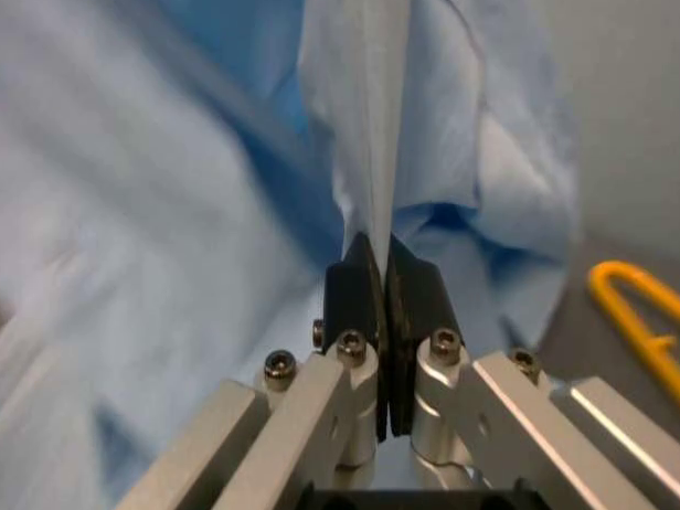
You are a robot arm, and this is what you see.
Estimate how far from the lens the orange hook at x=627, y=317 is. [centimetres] 26.1 centimetres
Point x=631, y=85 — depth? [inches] 13.4 inches
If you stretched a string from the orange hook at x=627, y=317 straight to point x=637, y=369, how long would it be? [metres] 0.032 metres
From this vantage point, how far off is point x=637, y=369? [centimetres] 24.2 centimetres
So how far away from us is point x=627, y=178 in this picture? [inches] 14.4 inches
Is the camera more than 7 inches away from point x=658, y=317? yes
